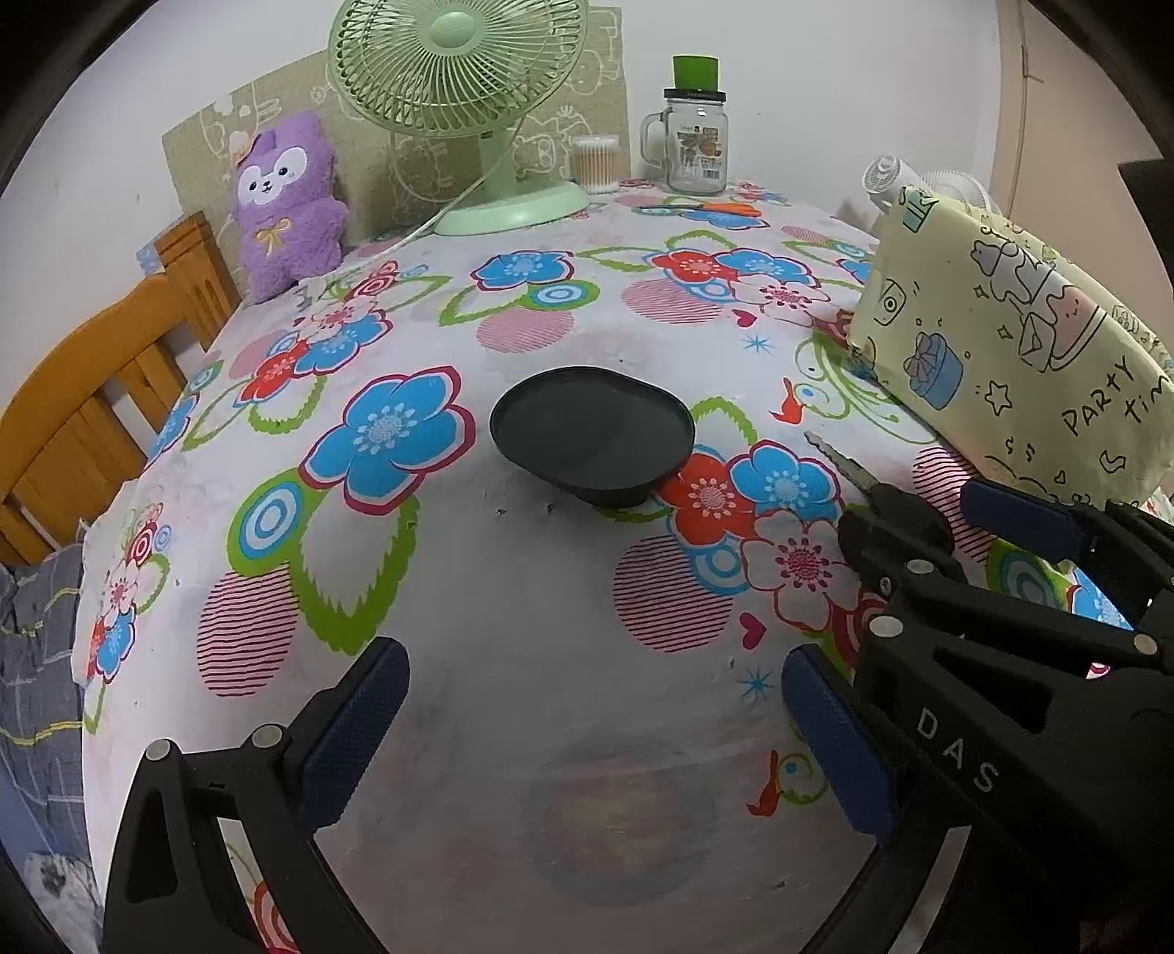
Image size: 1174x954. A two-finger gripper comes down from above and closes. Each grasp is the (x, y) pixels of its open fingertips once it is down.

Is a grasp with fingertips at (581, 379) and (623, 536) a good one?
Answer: Yes

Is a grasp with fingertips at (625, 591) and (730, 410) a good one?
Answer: No

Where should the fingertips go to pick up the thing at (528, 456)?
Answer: [[585, 566], [685, 393]]

